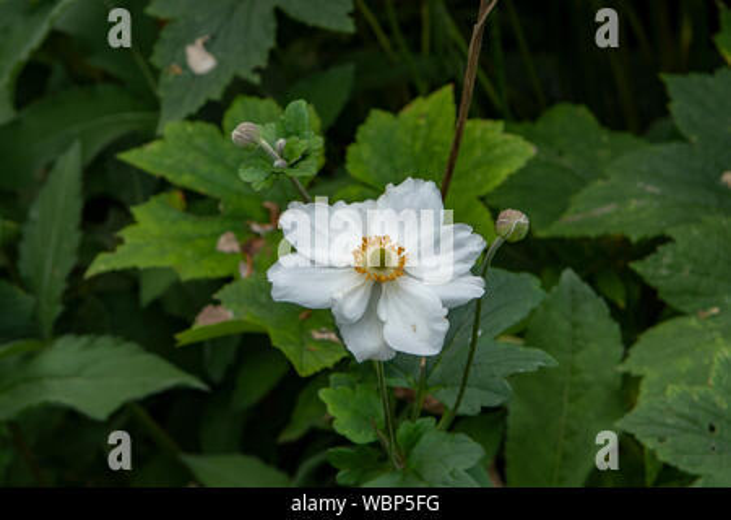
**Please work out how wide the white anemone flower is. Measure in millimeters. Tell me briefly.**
Just about 65 millimetres.

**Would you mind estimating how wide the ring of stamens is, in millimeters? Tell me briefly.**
It measures about 17 millimetres.

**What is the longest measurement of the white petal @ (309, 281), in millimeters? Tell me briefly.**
It measures roughly 30 millimetres.

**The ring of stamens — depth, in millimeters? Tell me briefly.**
428 millimetres from the camera.

